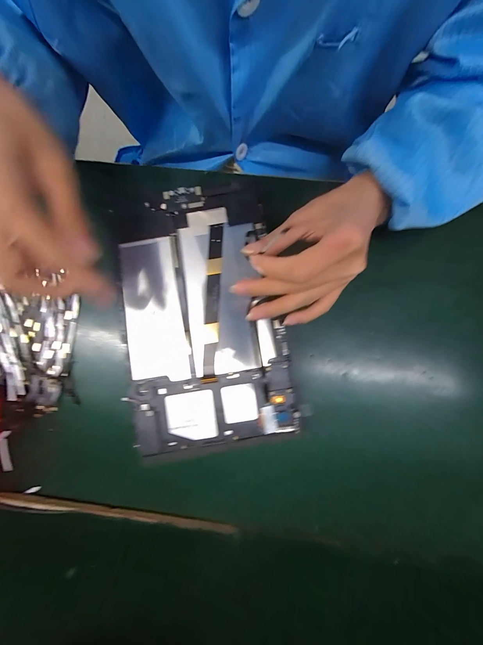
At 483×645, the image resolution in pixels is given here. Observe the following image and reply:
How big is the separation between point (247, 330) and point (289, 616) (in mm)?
277

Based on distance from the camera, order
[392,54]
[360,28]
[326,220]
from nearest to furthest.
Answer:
[326,220] → [360,28] → [392,54]

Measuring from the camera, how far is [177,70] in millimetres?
238

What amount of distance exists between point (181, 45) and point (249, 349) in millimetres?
274

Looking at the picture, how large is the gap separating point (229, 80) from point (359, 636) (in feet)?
1.739

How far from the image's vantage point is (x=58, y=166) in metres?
0.149

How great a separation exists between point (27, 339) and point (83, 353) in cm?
6.0

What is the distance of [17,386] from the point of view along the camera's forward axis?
0.824 feet

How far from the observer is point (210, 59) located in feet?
0.749

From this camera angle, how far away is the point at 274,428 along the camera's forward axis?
0.217 metres

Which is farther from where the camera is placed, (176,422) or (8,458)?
(8,458)

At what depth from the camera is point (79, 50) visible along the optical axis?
0.788 ft

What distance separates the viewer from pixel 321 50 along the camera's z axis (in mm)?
222

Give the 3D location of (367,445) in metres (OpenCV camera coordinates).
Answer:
(0.144, 0.140, 0.283)

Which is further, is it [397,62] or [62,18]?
[397,62]

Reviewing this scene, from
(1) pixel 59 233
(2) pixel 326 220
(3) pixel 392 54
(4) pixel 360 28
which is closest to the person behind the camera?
(1) pixel 59 233

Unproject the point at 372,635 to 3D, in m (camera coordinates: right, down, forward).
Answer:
(0.116, 0.277, 0.221)

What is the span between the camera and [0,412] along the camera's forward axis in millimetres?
250

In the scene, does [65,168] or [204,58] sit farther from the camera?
[204,58]

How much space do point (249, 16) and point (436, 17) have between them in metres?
0.154

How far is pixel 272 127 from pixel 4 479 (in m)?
0.483

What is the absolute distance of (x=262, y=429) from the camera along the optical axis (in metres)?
0.217

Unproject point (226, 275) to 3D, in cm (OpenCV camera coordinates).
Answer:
(-1.4, -4.4, 23.5)
